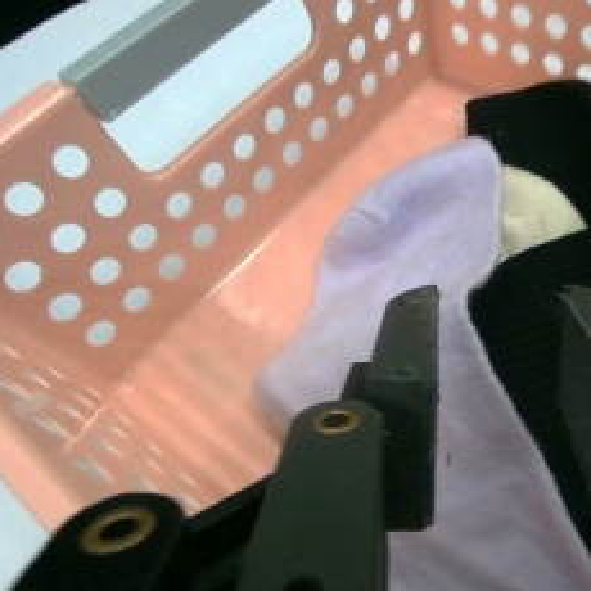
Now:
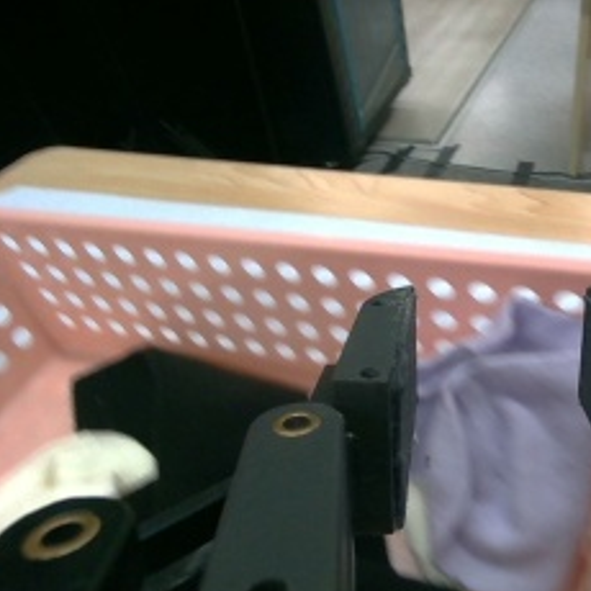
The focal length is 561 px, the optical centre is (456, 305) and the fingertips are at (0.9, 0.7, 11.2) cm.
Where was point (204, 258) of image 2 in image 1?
out of view
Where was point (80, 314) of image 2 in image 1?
[482, 27]
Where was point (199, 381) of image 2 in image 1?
out of view
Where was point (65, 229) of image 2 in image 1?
out of view
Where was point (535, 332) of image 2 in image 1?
out of view
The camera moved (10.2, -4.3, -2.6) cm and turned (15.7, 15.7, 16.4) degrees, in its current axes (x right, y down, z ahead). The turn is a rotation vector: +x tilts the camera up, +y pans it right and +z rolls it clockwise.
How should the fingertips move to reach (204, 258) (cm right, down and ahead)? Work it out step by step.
Match in image 1: out of view, so can't triangulate
Estimated depth ≈ 21.6 cm
Right of the camera = (x - centre x) · depth / focal length = (204 - 456) · 21.6 / 561 = -9.7 cm
Down from the camera = (y - centre y) · depth / focal length = (258 - 305) · 21.6 / 561 = -1.8 cm
Offset = (right, down, depth) - fingertips = (-9.7, -1.8, 21.6) - (0.9, 0.7, 11.2) = (-10.6, -2.5, 10.4) cm
Would the fingertips close on that exact spot? no
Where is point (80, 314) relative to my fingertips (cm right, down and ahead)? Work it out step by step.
Match in image 1: (482, 27)
Lens distortion: small
Corrected for the turn = (482, 27) rotated by (-15.7, -15.7, -16.4) degrees = (276, 216)
Disparity in x = 276 - 80 = 196 px
Pixels from centre = 276 - 456 = -180 px
Depth = (focal length · move right - pixels from centre · move ahead) / disparity = (561 · 10.2 - (-180) · (-2.6)) / 196 = (5722.2 - 468) / 196 = 5254.2 / 196 = 26.8 cm
Right of the camera ≈ -18.1 cm
Down from the camera ≈ 0.5 cm
Offset = (right, down, depth) - fingertips = (-18.1, 0.5, 26.8) - (0.9, 0.7, 11.2) = (-19.0, -0.2, 15.6) cm
Would the fingertips close on that exact spot? no
